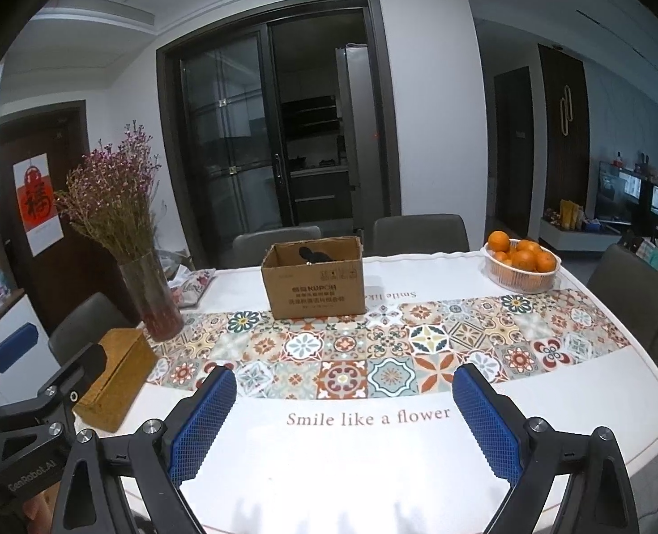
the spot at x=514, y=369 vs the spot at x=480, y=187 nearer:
the spot at x=514, y=369
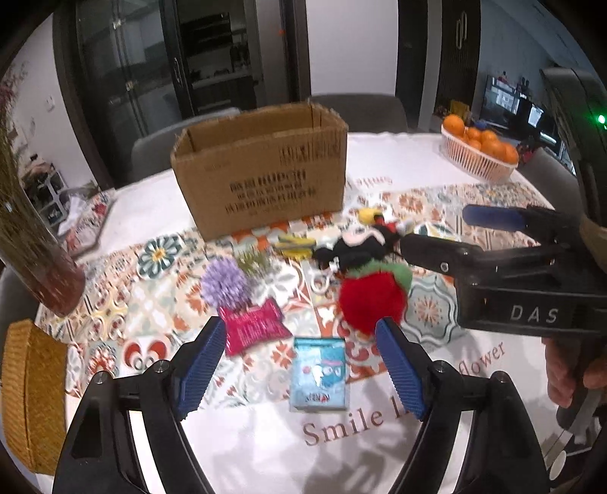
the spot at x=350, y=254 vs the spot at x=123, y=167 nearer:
the spot at x=350, y=254
